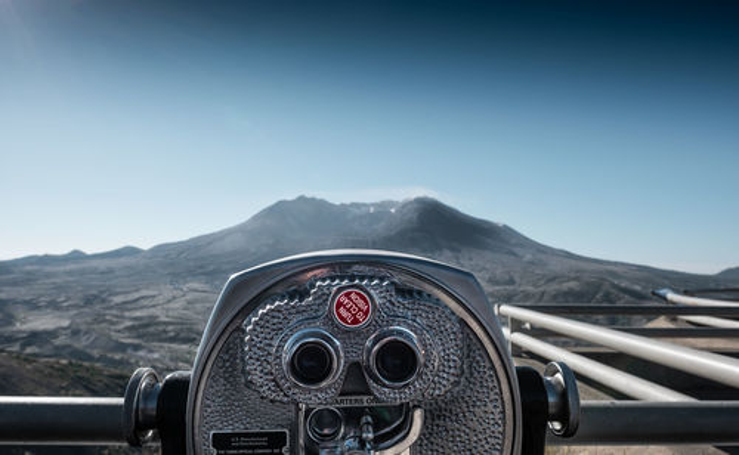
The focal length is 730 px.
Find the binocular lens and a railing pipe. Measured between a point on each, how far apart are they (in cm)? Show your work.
Binocular lens: at (396, 362), depth ≈ 77.0 cm
Railing pipe: at (599, 371), depth ≈ 172.3 cm
Offset in the image plane ≈ 55.1 cm
Depth offset = 172.3 - 77.0 = 95.3 cm
Straight-line distance = √(offset in the image plane² + depth offset²) = √(55.1² + 95.3²) = 110.1 cm
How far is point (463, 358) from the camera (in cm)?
78.6
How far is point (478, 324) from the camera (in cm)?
77.9
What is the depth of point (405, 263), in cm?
78.4
